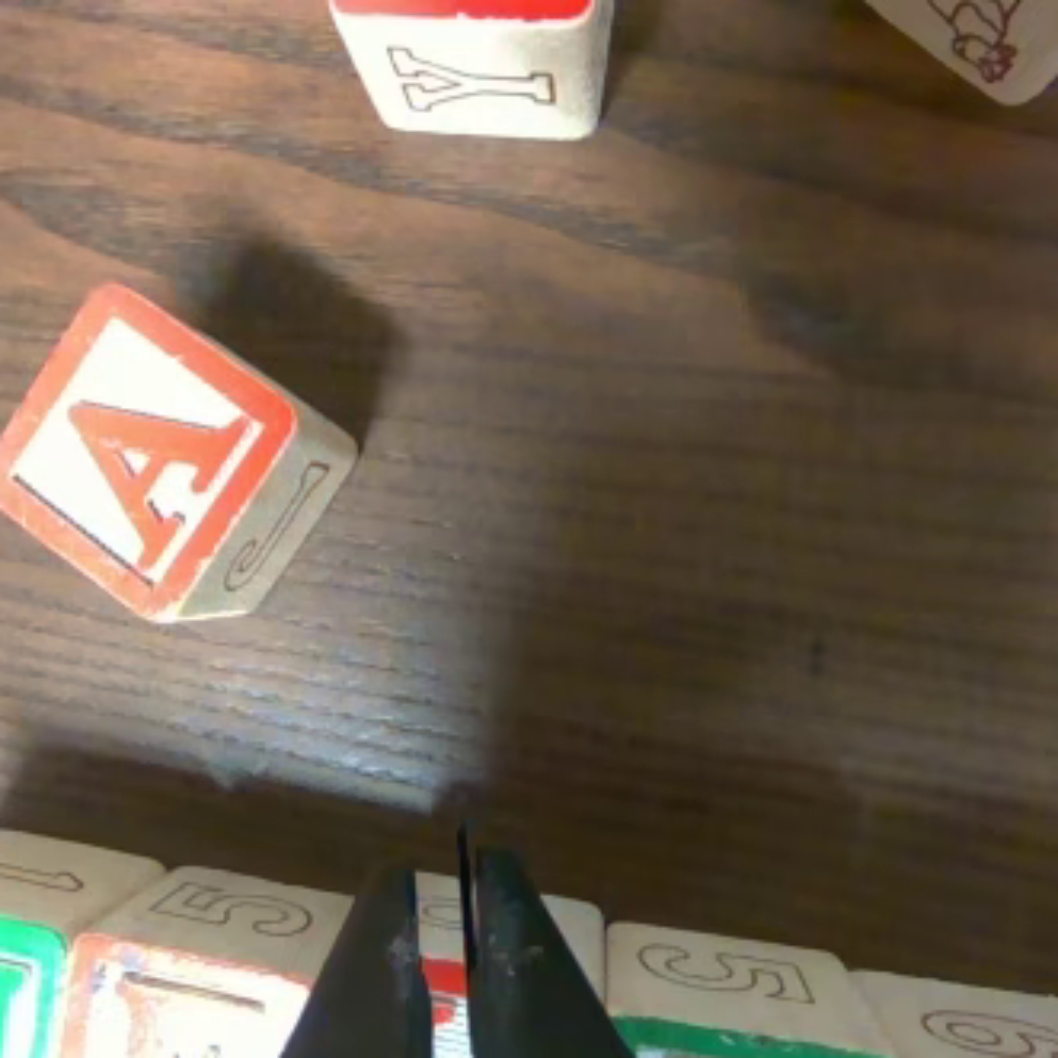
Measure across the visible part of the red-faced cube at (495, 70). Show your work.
True span: about 3.0 cm
Endpoints: (359, 70), (605, 70)
Apparent span = 605 - 359 = 246 px
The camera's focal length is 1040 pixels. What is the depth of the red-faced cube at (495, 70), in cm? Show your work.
Depth = focal length * true span / apparent span = 1040 * 3.0 / 246 = 12.7 cm
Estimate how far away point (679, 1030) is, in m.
0.108
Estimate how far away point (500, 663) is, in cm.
14.2
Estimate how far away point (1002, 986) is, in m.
0.130
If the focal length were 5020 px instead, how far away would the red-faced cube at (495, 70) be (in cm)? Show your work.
Depth = focal length * true span / apparent span = 5020 * 3.0 / 246 = 61.2 cm
